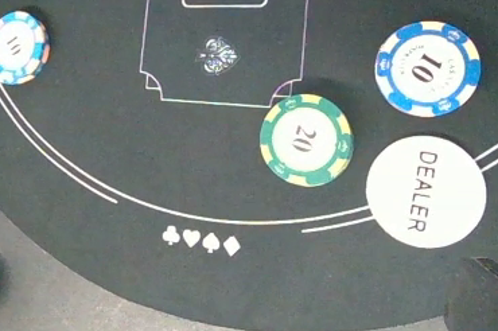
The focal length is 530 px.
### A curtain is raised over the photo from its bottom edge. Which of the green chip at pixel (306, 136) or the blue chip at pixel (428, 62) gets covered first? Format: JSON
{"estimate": "the green chip"}

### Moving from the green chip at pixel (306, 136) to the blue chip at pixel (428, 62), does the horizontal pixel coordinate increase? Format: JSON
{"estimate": "yes"}

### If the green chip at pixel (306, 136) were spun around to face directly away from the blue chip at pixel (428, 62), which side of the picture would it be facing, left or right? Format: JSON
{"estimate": "left"}

